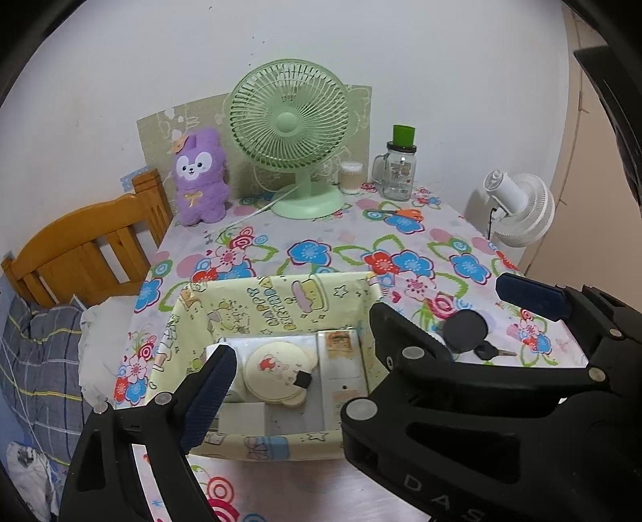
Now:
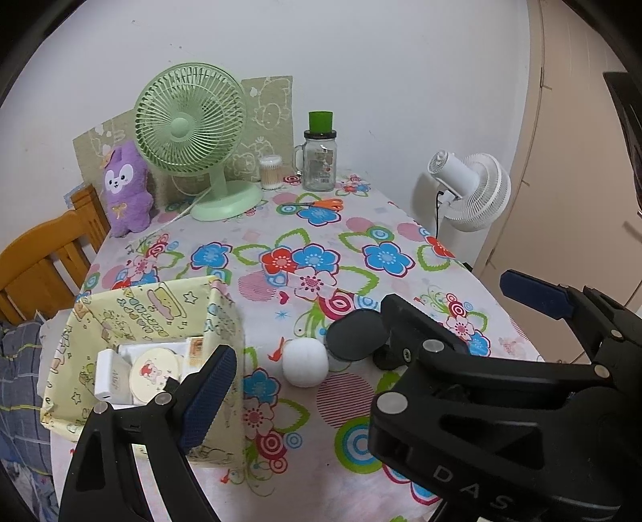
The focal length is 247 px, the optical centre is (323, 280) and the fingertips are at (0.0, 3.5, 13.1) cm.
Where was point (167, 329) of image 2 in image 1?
[297, 323]
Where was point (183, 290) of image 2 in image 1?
[336, 284]
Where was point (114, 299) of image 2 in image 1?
[244, 289]
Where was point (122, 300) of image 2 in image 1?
[254, 290]
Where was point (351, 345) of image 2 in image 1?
[463, 339]
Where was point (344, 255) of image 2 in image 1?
[436, 262]
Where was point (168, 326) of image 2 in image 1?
[301, 319]
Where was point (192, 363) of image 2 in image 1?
[331, 356]
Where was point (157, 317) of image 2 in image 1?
[291, 310]
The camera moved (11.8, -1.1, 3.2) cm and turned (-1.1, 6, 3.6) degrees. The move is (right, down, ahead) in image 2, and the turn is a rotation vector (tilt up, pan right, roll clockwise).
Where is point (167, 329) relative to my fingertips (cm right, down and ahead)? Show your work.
In image 1: (297, 323)
Lens distortion: too large to triangulate
Depth by eye ≈ 22.9 cm
Right of the camera ≈ -17.2 cm
Down from the camera ≈ 5.4 cm
From the fingertips = (right, down, depth) − fingertips = (-17.2, 5.4, 22.9) − (0.0, 3.5, 13.1) = (-17.2, 1.9, 9.8) cm
Between the fingers? no
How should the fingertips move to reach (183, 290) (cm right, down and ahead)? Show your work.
In image 1: (336, 284)
Lens distortion: too large to triangulate
Depth by eye ≈ 20.4 cm
Right of the camera ≈ -13.0 cm
Down from the camera ≈ 0.9 cm
From the fingertips = (right, down, depth) − fingertips = (-13.0, 0.9, 20.4) − (0.0, 3.5, 13.1) = (-13.0, -2.6, 7.3) cm
Between the fingers? no
